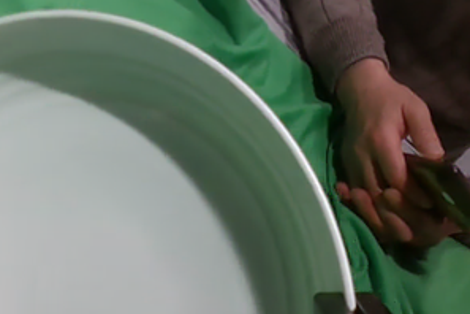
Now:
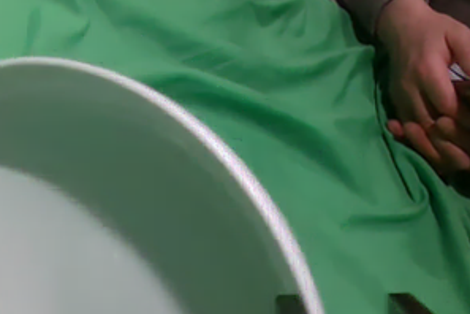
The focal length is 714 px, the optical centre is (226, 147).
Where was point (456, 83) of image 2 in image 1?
[407, 156]
